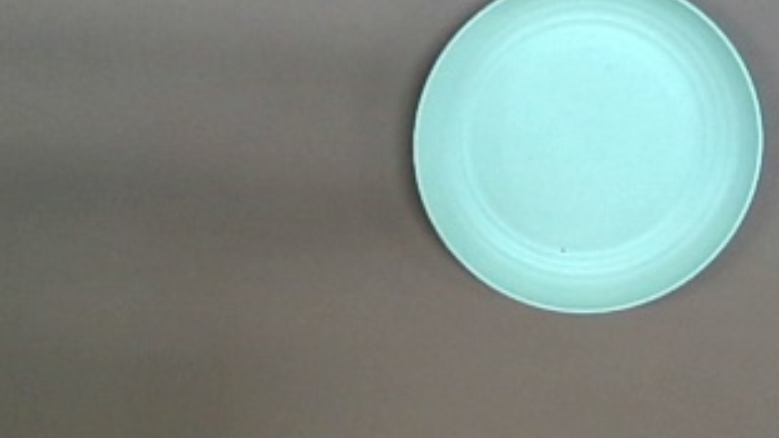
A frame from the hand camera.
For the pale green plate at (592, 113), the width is 22.7 cm.
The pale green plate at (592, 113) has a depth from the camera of 64.2 cm.
